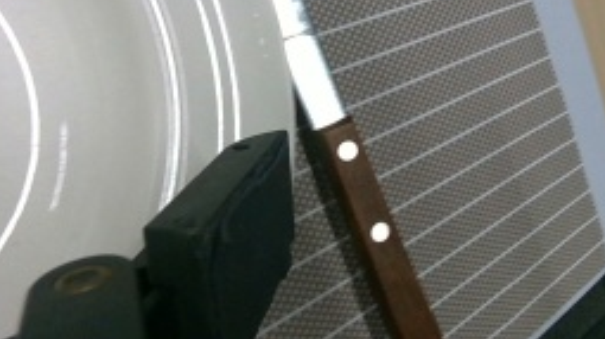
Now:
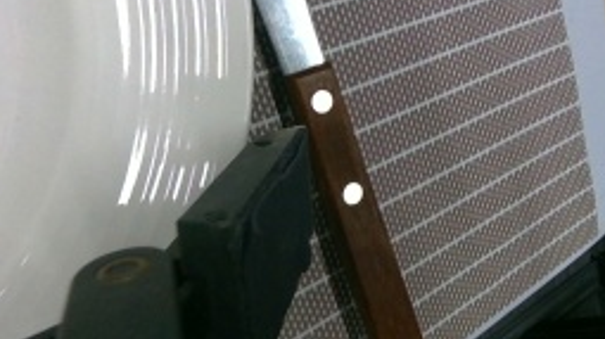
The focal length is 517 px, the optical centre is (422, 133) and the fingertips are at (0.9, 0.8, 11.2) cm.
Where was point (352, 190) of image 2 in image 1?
[379, 229]
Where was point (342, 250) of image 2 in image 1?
[374, 286]
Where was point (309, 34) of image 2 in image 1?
[331, 93]
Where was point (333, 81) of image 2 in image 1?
[355, 133]
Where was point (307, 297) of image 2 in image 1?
[344, 335]
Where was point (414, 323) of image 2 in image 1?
out of view
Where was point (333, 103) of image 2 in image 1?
[356, 151]
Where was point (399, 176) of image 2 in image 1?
[419, 216]
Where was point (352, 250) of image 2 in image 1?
[383, 285]
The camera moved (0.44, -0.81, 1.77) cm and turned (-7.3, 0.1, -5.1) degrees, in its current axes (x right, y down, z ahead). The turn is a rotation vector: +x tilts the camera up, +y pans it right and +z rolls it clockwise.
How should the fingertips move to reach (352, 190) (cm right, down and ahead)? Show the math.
In image 1: (379, 229)
Lens distortion: small
Without the rotation = (379, 229) rotated by (7.3, -0.1, 5.1) degrees = (373, 158)
Disparity in y = 158 − 190 = -32 px
Pixels from centre = 158 − 133 = 25 px
Depth = (focal length × move down − pixels from centre × move ahead) / disparity = (517 × (-0.81) − 25 × 1.77) / (-32) = (-418.77 − 44.25) / (-32) = -463.02 / (-32) = 14.5 cm
Right of the camera = (x − centre x) × depth / focal length = (352 − 422) × 14.5 / 517 = -2.0 cm
Down from the camera = (y − centre y) × depth / focal length = (190 − 133) × 14.5 / 517 = 1.6 cm
From the fingertips = (right, down, depth) − fingertips = (-2.0, 1.6, 14.5) − (0.9, 0.8, 11.2) = (-2.9, 0.8, 3.3) cm
Would the fingertips close on that exact spot? no
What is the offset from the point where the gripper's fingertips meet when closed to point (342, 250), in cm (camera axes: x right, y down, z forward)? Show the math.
In image 1: (374, 286)
Lens distortion: small
Without the rotation = (374, 286) rotated by (7.3, -0.1, 5.1) degrees = (364, 212)
Disparity in y = 212 − 250 = -38 px
Pixels from centre = 212 − 133 = 79 px
Depth = (focal length × move down − pixels from centre × move ahead) / disparity = (517 × (-0.81) − 79 × 1.77) / (-38) = (-418.77 − 139.83) / (-38) = -558.6 / (-38) = 14.7 cm
Right of the camera = (x − centre x) × depth / focal length = (342 − 422) × 14.7 / 517 = -2.3 cm
Down from the camera = (y − centre y) × depth / focal length = (250 − 133) × 14.7 / 517 = 3.3 cm
From the fingertips = (right, down, depth) − fingertips = (-2.3, 3.3, 14.7) − (0.9, 0.8, 11.2) = (-3.2, 2.5, 3.5) cm
Would the fingertips close on that exact spot? no
